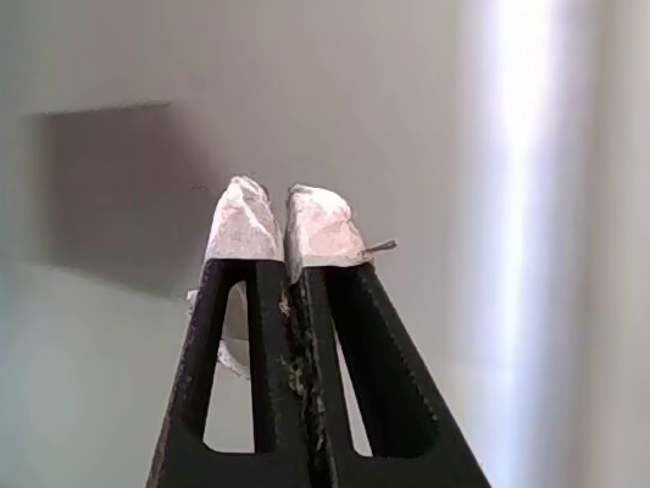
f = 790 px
Q1. Please report the distance between the lens and the surface at (72, 151). Use centimetres. Round it.
A1. 63 cm.

Q2. Please report the distance between the lens and the surface at (129, 309). Use centimetres. Round it.
A2. 61 cm.

Q3. Please report the distance between the lens and the surface at (51, 214). Use centimetres. Round it.
A3. 65 cm.

Q4. Please report the distance between the lens and the surface at (27, 412). Use centimetres. Round it.
A4. 70 cm.

